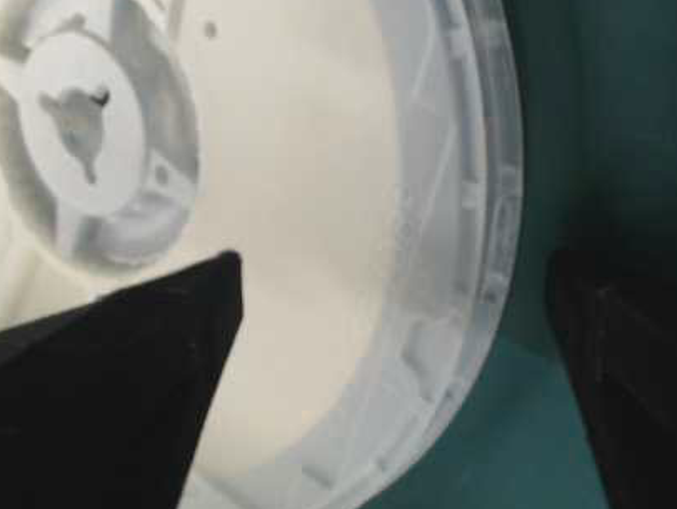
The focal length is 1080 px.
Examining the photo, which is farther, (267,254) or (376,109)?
(267,254)

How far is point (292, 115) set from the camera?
0.18 metres

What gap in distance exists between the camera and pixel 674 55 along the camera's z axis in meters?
0.14

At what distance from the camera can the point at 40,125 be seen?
0.714 ft

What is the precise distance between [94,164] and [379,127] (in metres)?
0.07

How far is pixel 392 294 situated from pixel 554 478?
0.130ft

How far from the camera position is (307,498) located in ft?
0.64

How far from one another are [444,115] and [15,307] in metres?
0.12

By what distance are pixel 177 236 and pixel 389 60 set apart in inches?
2.39

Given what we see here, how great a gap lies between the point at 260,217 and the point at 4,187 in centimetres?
6.9

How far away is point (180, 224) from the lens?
8.03 inches

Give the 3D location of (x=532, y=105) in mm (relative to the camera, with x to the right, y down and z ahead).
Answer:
(29, -22, 158)

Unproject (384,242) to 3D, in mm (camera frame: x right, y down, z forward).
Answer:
(7, -2, 175)

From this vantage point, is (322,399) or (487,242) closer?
(487,242)

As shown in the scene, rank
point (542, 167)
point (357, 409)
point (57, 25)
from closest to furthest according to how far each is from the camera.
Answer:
point (542, 167), point (357, 409), point (57, 25)

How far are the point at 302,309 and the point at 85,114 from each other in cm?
5.9

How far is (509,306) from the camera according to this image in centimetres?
17.0

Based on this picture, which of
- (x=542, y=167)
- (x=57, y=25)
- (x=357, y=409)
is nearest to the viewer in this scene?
(x=542, y=167)

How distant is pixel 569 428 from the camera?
16.9 centimetres

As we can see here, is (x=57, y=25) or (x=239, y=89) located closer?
(x=239, y=89)

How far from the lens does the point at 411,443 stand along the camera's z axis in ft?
0.58

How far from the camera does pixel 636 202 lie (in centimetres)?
15.2

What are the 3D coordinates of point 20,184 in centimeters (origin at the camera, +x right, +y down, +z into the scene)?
(-6.5, -1.4, 22.7)
